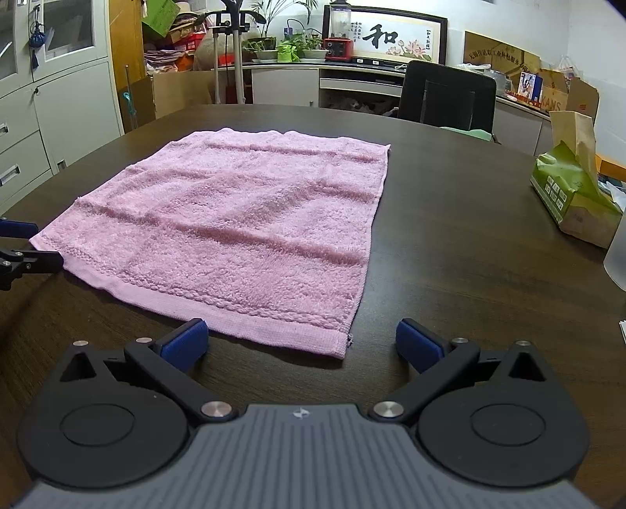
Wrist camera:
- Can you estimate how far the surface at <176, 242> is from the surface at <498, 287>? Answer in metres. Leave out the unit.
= 0.250
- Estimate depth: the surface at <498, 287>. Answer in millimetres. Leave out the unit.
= 186
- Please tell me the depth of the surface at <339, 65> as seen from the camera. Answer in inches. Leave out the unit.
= 54.2
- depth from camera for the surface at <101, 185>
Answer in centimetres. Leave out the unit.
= 32.2
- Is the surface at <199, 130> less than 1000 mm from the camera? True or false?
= true
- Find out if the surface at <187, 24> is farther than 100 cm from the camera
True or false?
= true
